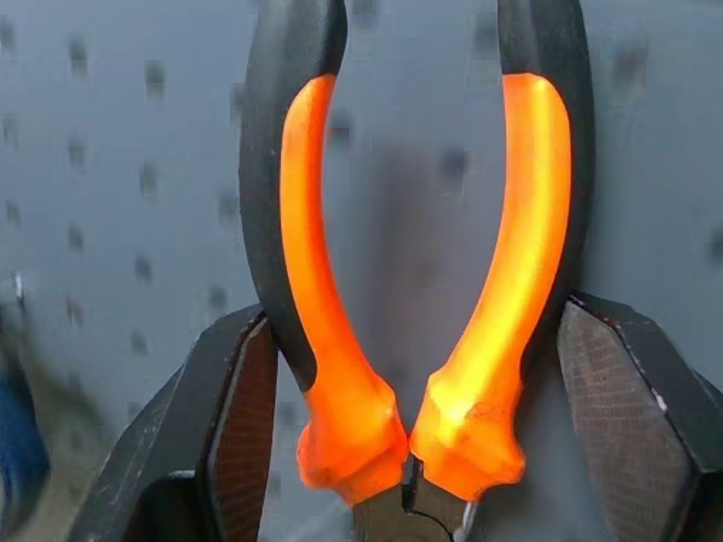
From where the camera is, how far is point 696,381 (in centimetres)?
7.0

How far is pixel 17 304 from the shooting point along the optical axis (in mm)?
162

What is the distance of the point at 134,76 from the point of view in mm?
121

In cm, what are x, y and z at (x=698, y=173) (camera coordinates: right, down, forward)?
(5.4, -1.6, 8.8)

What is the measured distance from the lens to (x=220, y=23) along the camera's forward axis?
0.110m

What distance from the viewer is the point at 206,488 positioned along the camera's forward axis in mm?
63

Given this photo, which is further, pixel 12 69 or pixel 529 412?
pixel 12 69

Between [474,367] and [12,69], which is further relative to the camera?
[12,69]

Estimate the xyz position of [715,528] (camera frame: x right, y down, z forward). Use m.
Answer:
(0.040, 0.029, 0.063)

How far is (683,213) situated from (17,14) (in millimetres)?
150

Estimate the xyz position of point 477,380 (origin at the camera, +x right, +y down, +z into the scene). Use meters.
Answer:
(0.019, 0.017, 0.090)

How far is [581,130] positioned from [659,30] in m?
0.023

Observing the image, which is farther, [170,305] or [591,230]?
[170,305]

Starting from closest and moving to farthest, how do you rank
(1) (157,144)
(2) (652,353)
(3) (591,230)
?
(2) (652,353) → (3) (591,230) → (1) (157,144)

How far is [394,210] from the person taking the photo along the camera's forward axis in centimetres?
10.9

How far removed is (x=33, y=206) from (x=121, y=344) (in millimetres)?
43

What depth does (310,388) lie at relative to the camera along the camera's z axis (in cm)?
9.2

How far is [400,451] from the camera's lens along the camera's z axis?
3.89 inches

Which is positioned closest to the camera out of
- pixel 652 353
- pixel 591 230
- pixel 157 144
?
pixel 652 353

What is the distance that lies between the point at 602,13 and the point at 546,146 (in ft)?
0.088

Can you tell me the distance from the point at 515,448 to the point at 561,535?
3.2 cm

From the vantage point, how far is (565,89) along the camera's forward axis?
0.079 meters
